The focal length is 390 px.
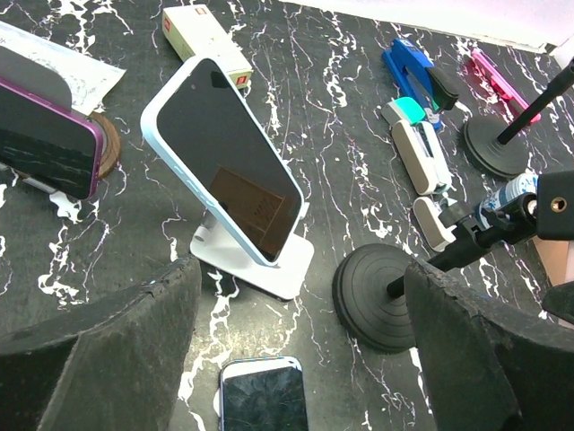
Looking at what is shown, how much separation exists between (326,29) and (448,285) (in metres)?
0.565

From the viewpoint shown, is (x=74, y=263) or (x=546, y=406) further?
(x=74, y=263)

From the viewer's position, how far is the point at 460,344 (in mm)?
93

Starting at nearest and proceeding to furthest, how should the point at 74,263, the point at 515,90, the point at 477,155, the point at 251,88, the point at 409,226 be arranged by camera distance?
the point at 74,263 < the point at 409,226 < the point at 251,88 < the point at 477,155 < the point at 515,90

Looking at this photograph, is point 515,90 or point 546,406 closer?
point 546,406

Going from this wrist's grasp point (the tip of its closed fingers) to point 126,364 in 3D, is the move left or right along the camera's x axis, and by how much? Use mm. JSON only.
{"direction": "left", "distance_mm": 42}

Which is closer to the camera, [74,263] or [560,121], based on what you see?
[74,263]

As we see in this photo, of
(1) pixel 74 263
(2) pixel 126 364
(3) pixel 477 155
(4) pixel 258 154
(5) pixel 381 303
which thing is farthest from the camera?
(3) pixel 477 155

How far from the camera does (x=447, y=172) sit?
47.2 centimetres

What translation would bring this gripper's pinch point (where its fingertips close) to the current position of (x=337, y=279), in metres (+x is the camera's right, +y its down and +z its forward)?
(0.045, 0.044, 0.234)

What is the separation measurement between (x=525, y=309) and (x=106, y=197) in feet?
1.561

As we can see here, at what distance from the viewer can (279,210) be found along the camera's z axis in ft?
1.014

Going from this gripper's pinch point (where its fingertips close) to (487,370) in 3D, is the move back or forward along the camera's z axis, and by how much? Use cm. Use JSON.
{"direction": "back", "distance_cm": 7.0}

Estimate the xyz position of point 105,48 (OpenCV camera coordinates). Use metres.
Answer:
(-0.204, -0.187, 0.446)

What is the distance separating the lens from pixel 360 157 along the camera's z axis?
48.1cm

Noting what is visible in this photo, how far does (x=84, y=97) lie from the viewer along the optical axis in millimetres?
398

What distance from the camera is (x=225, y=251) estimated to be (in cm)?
36.6

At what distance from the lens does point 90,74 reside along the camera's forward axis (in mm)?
418

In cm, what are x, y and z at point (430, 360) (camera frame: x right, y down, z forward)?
(4.4, 4.4, 11.5)

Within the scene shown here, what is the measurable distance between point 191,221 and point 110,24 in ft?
0.891

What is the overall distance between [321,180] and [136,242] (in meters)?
0.208

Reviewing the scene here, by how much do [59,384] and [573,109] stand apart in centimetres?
88.4

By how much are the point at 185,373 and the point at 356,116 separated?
37.1 centimetres

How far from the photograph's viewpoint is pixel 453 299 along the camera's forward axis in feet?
0.321

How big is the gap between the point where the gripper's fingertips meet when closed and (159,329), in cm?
5.9

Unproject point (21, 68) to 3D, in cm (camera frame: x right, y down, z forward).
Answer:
(-19.2, -10.6, 28.9)

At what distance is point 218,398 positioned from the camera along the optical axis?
0.314 m
